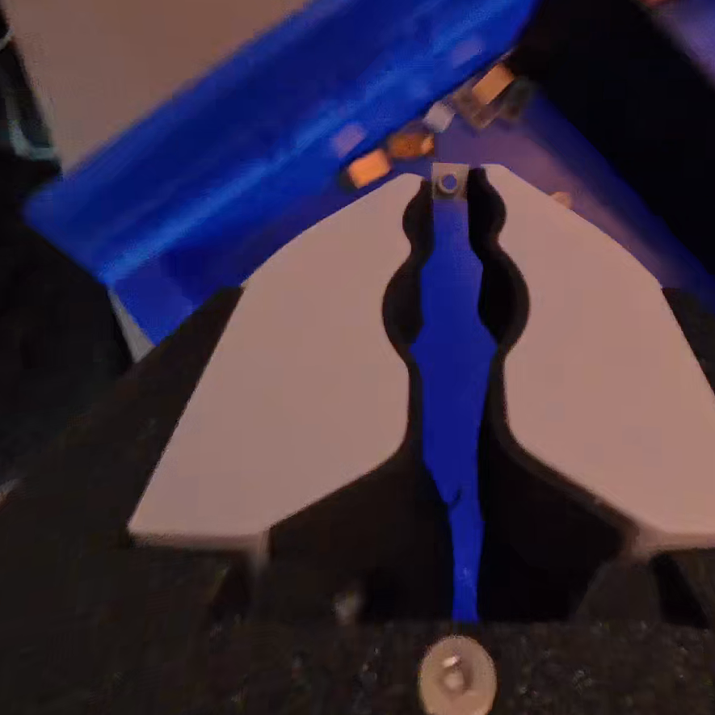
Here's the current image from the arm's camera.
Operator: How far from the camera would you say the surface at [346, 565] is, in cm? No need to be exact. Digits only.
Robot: 8
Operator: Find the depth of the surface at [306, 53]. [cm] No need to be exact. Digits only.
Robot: 13
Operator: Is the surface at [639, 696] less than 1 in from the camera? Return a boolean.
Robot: False
